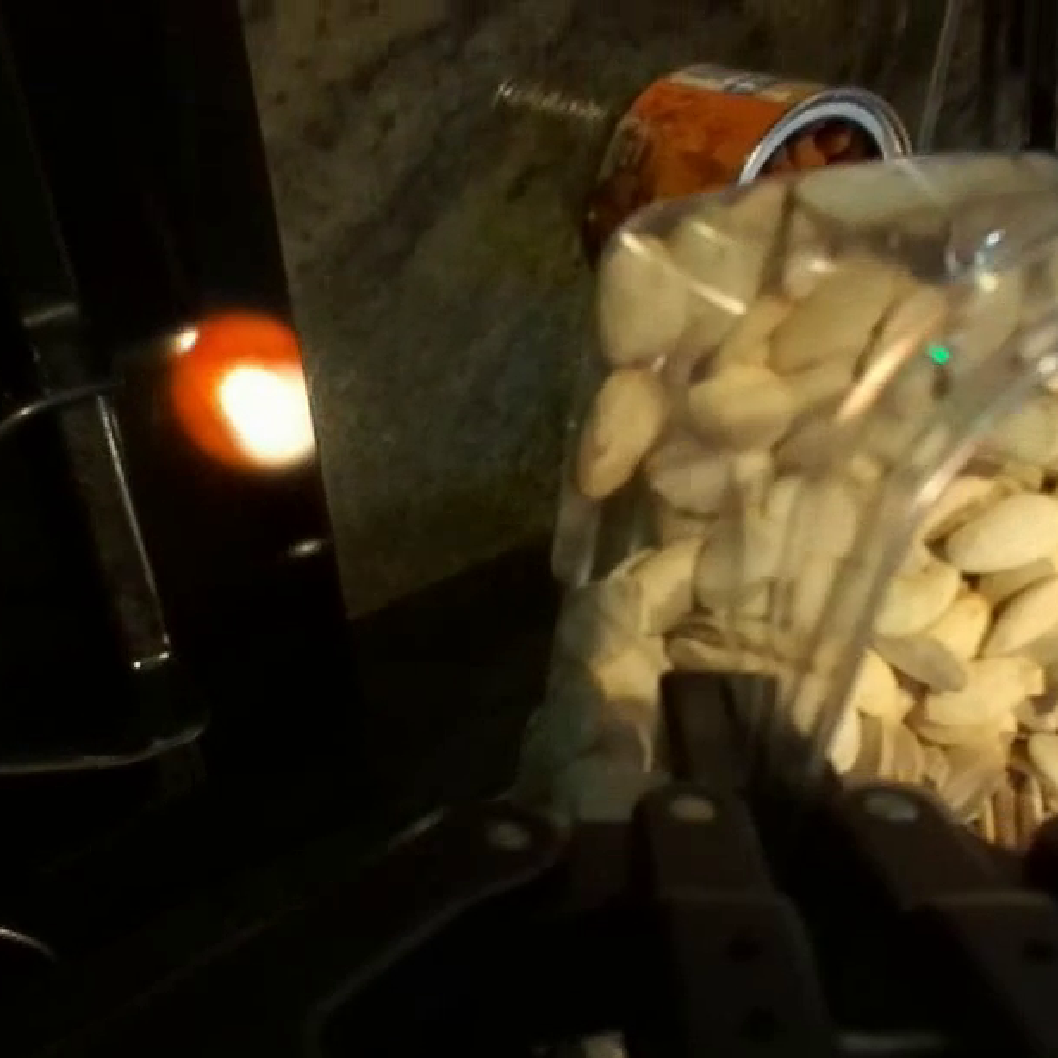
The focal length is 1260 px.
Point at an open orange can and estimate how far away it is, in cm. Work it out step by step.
Position in the image: (686, 147)
Edge pixels: (596, 180), (860, 88)
Apparent size = sqrt((860 - 596)^2 + (180 - 88)^2) = 280 px
Physical size: about 8.6 cm
Distance = focal length * physical size / apparent size = 1260 * 8.6 / 280 = 38.7 cm
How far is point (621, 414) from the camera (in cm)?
16.5
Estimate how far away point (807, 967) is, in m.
0.095
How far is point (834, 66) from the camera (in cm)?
45.3
